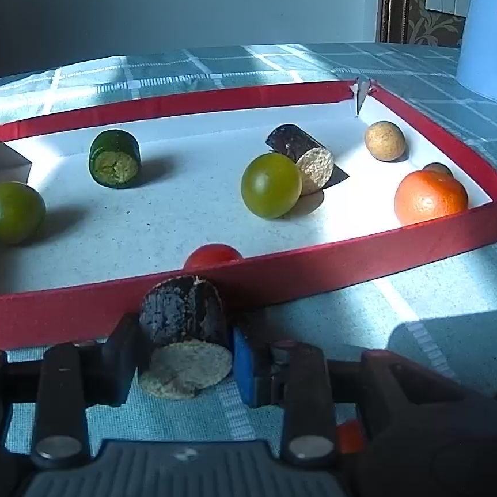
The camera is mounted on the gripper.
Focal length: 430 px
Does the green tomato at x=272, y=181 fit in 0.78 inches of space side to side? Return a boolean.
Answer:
False
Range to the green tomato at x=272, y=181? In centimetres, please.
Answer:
It's roughly 22.3 centimetres from the lens.
